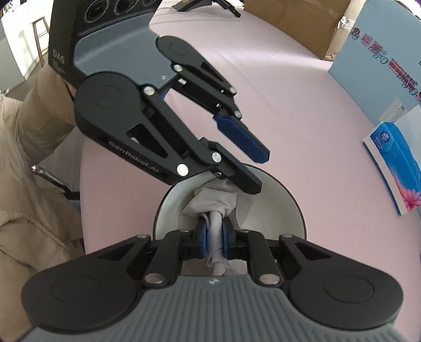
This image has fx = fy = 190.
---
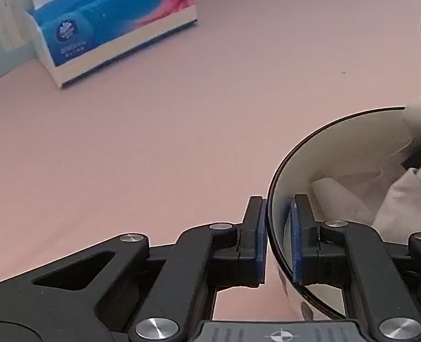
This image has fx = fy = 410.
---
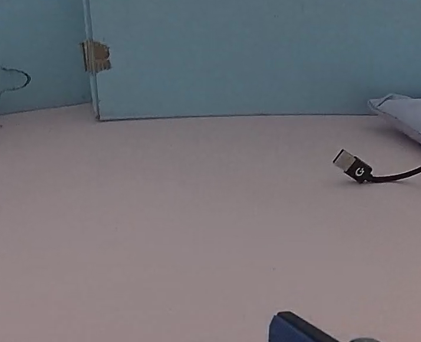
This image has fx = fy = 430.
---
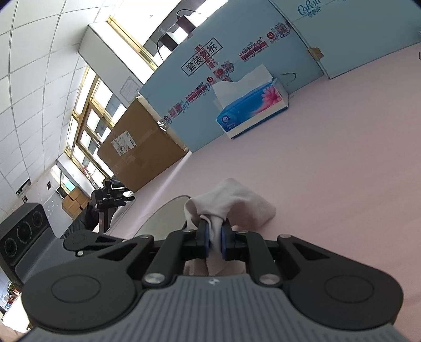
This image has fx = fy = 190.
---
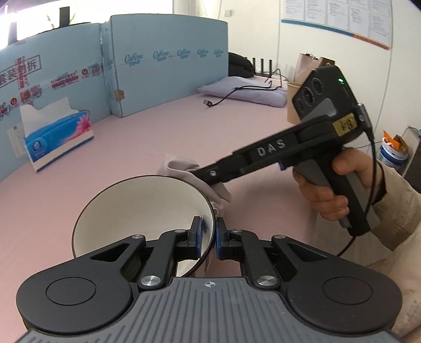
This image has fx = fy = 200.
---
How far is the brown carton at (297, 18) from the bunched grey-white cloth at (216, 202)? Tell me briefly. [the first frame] Around 0.592 m, point to point.
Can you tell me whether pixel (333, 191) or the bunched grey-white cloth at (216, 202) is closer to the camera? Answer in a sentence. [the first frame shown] That would be the bunched grey-white cloth at (216, 202).
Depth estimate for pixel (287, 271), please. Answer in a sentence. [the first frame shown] The camera is 0.069 m from pixel (287, 271).
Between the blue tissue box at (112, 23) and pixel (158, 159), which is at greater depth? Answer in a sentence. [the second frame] That's the blue tissue box at (112, 23).
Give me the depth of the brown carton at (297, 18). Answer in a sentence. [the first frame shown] It's roughly 0.393 m from the lens.
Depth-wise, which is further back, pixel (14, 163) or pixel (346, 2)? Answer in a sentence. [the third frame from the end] That would be pixel (346, 2).
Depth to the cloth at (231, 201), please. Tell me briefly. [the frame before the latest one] Maybe 0.137 m.
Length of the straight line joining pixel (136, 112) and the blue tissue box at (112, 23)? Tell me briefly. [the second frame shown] About 0.097 m, straight-line.
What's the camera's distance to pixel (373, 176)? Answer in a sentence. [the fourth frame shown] I'd estimate 0.113 m.
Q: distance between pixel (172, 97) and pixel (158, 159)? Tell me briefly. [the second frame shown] Roughly 0.067 m in a straight line.
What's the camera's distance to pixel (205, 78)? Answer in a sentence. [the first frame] It's about 0.153 m away.
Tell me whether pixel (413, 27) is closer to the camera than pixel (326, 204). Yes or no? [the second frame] no
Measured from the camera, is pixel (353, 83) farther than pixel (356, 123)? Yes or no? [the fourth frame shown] yes
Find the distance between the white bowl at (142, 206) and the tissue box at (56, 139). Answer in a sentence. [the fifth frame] They're about 0.281 m apart.
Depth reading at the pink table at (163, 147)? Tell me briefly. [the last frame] Around 0.322 m.
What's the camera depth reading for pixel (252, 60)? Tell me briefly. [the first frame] Somewhere near 0.332 m.
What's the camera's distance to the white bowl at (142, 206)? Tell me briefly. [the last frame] Somewhere near 0.166 m.
